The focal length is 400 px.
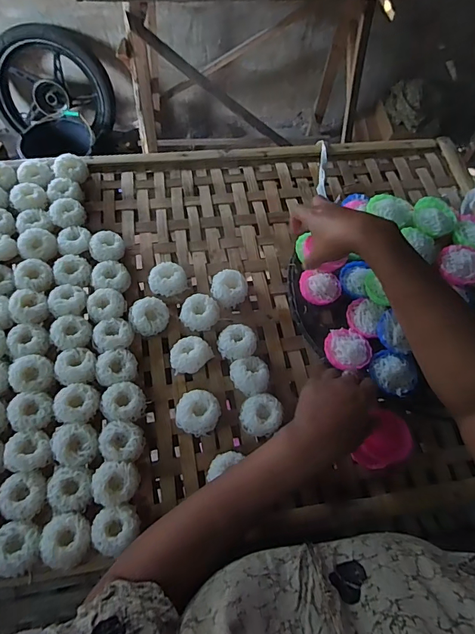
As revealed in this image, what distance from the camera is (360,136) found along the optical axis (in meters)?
2.276

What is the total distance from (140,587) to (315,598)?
13.6cm

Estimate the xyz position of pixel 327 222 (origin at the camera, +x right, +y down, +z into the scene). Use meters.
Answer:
(0.105, -0.110, 0.471)

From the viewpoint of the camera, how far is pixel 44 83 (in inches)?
74.15

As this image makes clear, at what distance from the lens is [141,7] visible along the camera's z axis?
125.3cm

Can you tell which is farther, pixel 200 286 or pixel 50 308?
pixel 200 286

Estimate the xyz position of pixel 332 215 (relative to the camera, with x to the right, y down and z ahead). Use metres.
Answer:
(0.111, -0.118, 0.472)

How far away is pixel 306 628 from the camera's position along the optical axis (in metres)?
0.275

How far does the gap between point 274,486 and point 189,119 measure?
2180 mm

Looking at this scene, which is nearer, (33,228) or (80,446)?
(80,446)

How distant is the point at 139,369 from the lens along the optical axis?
0.535 metres

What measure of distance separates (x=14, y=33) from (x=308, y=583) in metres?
2.243

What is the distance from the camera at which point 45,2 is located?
167.6 centimetres

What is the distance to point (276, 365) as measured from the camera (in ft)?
1.830

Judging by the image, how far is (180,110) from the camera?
2.126m

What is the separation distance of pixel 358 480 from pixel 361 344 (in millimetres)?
171

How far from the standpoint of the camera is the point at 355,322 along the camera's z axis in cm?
56.3

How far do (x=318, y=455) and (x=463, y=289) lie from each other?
1.102ft

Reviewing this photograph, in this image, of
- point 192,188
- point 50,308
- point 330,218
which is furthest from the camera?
point 192,188

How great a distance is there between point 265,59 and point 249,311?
1.898 m

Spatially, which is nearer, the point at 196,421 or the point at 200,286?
the point at 196,421

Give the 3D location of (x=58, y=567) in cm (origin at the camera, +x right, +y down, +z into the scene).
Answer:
(-18.3, 25.7, 41.3)

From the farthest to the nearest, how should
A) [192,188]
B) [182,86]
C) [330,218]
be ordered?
[182,86], [192,188], [330,218]
